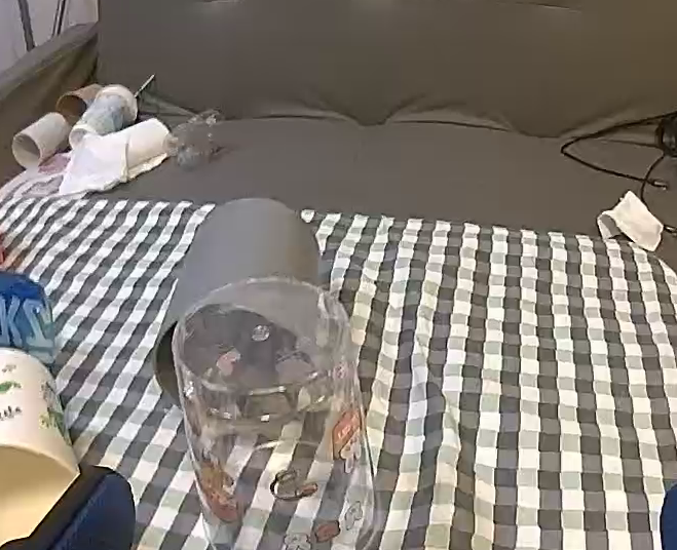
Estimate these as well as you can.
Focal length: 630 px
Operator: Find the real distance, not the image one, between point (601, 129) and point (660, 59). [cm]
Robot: About 16.7 centimetres.
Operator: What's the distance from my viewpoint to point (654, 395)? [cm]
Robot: Close to 27.9 centimetres.
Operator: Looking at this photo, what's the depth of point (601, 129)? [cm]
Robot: It's 100.7 centimetres away.
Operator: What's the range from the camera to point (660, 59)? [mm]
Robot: 935 millimetres.
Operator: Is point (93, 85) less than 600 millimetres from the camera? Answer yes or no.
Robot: No.
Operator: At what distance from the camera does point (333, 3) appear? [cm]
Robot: Roughly 103.6 centimetres from the viewpoint.
